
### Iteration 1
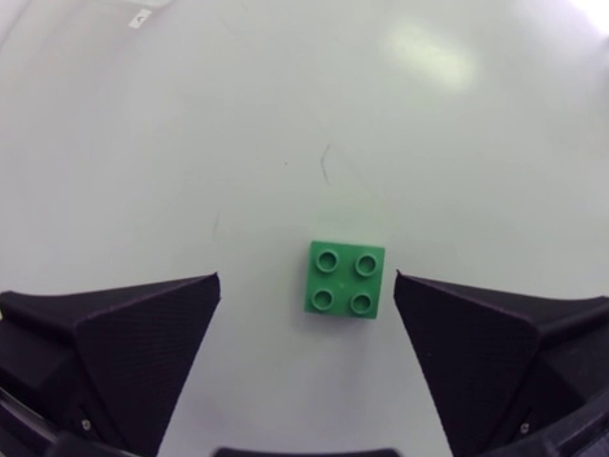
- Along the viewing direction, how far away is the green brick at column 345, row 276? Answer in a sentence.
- The green brick at column 345, row 276 sits about 0.125 metres away.
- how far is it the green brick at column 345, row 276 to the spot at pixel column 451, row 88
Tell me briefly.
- Just about 0.118 metres.
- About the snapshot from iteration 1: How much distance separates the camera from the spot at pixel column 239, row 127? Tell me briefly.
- Depth: 0.149 metres.
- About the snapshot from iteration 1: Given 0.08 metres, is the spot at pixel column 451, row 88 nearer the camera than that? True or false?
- False

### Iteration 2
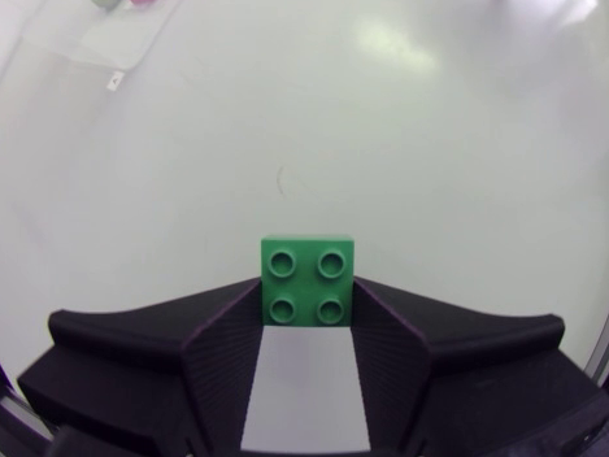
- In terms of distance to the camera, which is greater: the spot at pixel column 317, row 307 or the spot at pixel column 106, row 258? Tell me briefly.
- Looks like the spot at pixel column 106, row 258.
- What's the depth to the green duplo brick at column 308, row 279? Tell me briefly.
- 0.102 metres or so.
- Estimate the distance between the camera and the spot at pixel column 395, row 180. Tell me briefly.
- 0.176 metres.
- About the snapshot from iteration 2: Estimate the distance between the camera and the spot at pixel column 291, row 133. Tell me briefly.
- 0.183 metres, roughly.

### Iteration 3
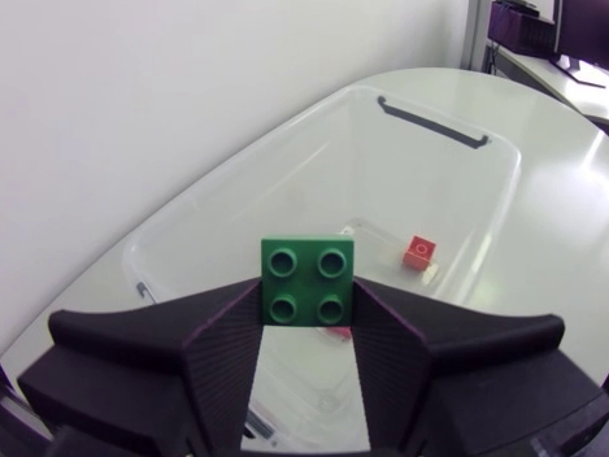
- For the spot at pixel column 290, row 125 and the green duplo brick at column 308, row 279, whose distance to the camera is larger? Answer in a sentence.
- The spot at pixel column 290, row 125 is farther.
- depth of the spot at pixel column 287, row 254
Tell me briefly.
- 0.099 metres, roughly.
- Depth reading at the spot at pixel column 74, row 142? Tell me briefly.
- About 0.294 metres.
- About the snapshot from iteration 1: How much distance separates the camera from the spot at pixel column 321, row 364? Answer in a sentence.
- It's roughly 0.143 metres from the lens.
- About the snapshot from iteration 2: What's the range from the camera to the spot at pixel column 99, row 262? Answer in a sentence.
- It's 0.201 metres away.
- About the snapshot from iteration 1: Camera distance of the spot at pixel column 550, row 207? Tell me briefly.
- Roughly 0.129 metres from the viewpoint.
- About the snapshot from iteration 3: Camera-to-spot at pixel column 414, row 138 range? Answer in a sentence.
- It's roughly 0.275 metres from the lens.
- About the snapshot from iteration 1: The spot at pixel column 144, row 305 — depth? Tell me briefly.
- Close to 0.063 metres.
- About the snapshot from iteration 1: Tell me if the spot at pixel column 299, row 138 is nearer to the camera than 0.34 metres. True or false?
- True
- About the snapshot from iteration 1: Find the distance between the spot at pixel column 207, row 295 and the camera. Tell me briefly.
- Looks like 0.102 metres.
